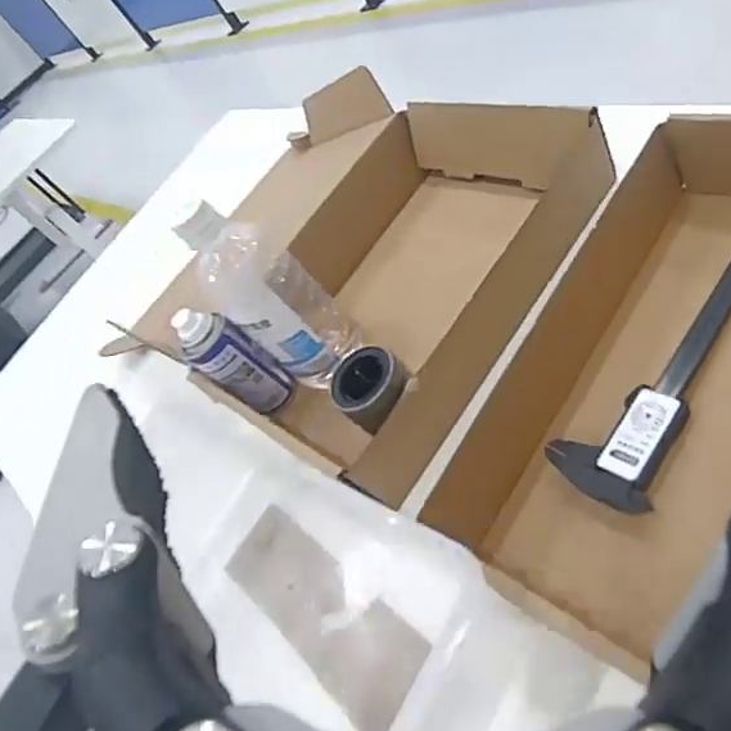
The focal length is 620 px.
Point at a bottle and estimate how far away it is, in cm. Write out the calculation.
Location: (265, 292)
Endpoints: (233, 322), (289, 255)
Size in the image = √((289 − 233)² + (322 − 255)²) = 87 px
True size ≈ 6.2 cm
Depth = focal length × true size ÷ size in the image = 620 × 6.2 ÷ 87 = 44.2 cm
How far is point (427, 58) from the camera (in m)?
2.608
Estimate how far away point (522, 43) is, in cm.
231.4
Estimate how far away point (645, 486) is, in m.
0.337
